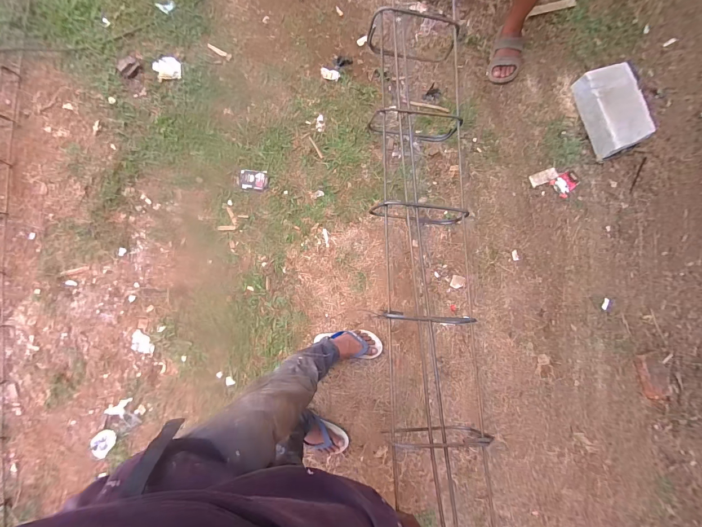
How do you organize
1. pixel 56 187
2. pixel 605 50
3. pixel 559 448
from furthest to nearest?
pixel 605 50
pixel 56 187
pixel 559 448

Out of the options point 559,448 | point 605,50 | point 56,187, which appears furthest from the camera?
point 605,50

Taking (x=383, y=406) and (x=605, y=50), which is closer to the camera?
(x=383, y=406)

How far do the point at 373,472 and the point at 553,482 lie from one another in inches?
24.99

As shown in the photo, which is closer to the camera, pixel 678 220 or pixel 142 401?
pixel 142 401

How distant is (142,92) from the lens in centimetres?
143.2

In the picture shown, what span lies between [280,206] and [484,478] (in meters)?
1.270

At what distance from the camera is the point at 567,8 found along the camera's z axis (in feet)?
4.946

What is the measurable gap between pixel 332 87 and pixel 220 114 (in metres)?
0.499

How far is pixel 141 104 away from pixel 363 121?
3.209 feet

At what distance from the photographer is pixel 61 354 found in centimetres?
127.1

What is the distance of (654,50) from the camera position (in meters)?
1.529

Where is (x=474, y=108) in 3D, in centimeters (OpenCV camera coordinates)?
(53.5, -66.9, 140.3)

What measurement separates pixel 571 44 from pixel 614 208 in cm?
77.9

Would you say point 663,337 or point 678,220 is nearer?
point 663,337

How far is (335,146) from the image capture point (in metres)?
1.377

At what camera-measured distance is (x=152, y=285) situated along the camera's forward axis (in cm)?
131.7

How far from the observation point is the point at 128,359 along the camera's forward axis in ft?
4.174

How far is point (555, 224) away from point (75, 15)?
231.8cm

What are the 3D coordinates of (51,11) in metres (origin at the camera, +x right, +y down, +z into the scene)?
(-1.374, -1.156, 1.488)

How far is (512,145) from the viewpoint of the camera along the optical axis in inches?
54.26

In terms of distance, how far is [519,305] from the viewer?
4.123 feet

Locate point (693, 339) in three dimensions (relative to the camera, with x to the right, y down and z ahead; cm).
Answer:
(132.6, 29.4, 125.7)
